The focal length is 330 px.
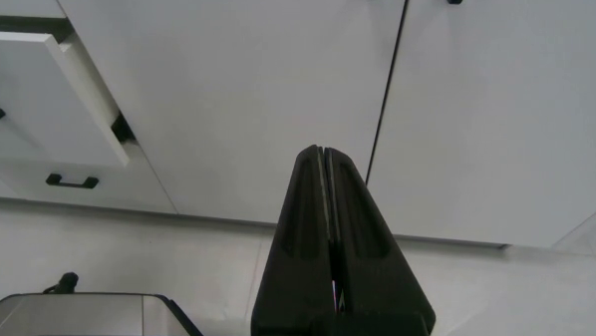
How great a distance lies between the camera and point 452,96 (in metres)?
0.415

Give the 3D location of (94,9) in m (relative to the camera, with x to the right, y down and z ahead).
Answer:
(-0.238, -0.185, 0.376)

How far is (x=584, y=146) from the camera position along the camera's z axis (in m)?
0.445

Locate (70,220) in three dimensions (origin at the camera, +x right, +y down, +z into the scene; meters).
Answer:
(-0.579, 0.134, 0.822)

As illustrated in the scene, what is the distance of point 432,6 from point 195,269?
26.77 inches

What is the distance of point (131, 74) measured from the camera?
447 mm

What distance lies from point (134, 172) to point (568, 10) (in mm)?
684

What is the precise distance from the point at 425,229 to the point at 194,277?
20.05 inches

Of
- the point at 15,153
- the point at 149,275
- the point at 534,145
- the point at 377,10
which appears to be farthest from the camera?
the point at 149,275

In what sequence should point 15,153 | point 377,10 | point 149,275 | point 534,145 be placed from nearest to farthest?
point 377,10, point 534,145, point 15,153, point 149,275

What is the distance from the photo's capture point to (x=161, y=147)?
0.563 m

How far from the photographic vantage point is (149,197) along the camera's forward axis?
697 mm

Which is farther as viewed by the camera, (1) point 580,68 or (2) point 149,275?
(2) point 149,275

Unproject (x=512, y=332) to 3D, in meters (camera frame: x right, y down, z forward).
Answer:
(0.419, 0.321, 0.631)

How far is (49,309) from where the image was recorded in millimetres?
482

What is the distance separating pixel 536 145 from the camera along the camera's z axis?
0.454m

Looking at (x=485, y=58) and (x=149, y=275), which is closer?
(x=485, y=58)

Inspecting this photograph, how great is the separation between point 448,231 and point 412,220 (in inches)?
3.29

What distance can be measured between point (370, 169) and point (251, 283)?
379 mm

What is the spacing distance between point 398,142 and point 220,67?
0.902ft

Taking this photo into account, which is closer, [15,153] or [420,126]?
[420,126]

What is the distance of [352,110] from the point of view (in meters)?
0.454

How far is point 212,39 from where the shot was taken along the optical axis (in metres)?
0.391
